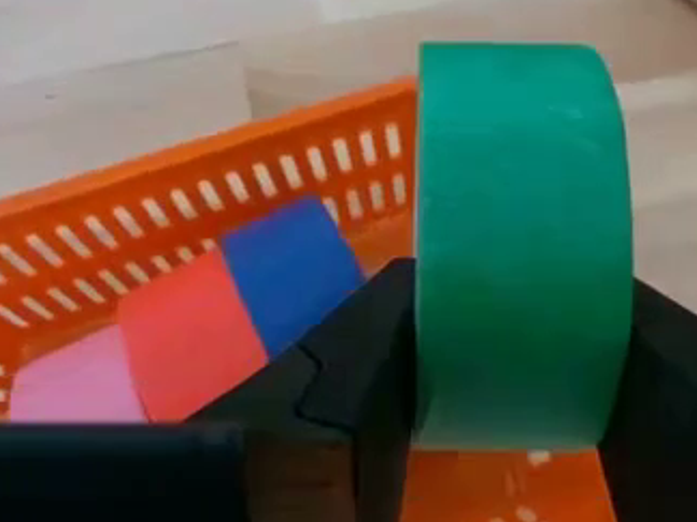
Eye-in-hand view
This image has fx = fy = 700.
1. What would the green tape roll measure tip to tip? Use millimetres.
54 mm.
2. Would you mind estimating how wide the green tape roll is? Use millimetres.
25 mm.
